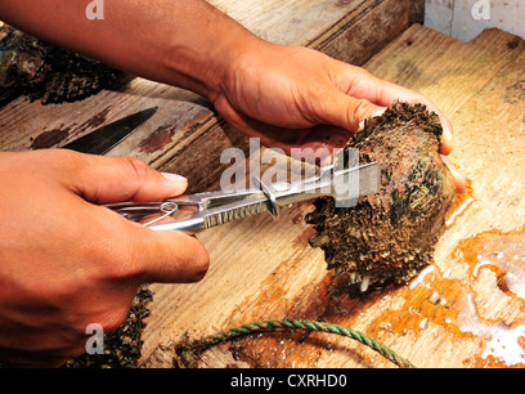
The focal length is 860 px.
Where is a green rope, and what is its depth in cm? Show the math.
Pixel: (304, 325)
Edge pixels: (191, 343), (412, 366)
Size in the image = sqrt((412 - 191)**2 + (366 - 343)**2) = 222 px
True size ~ 12.0 cm
Distance = focal length * true size / size in the image = 860 * 12.0 / 222 = 46.5 cm
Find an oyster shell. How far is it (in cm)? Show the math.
Pixel: (395, 207)
Edge pixels: (360, 289), (425, 107)
Size in the image = sqrt((425 - 360)**2 + (289 - 107)**2) = 193 px
True size ~ 10.0 cm
Distance = focal length * true size / size in the image = 860 * 10.0 / 193 = 44.6 cm
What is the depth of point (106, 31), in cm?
50.2
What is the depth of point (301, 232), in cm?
50.9
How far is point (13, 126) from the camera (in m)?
0.541
